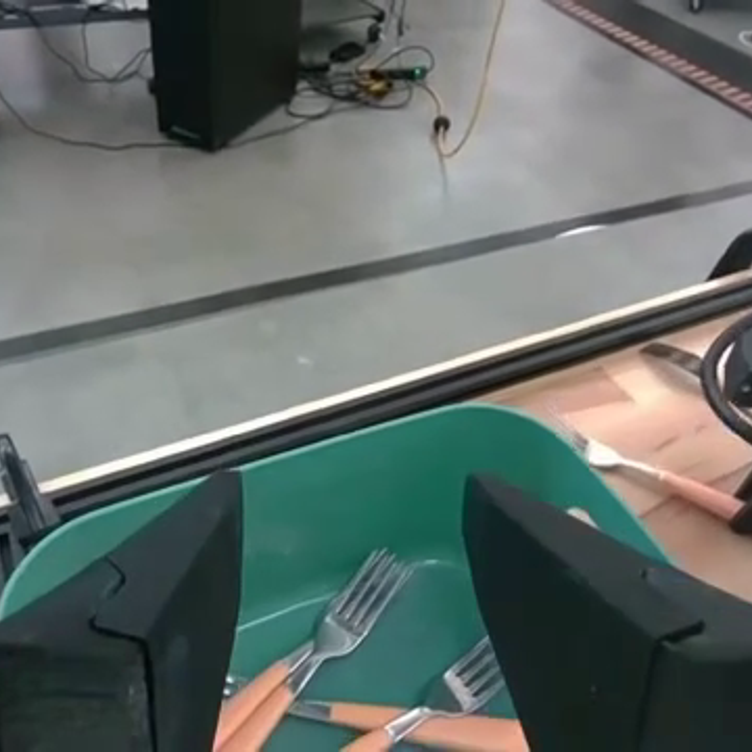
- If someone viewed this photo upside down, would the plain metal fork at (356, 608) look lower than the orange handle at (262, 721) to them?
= yes
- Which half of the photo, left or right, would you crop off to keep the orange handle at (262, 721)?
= right
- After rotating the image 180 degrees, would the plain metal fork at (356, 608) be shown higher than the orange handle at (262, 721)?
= no
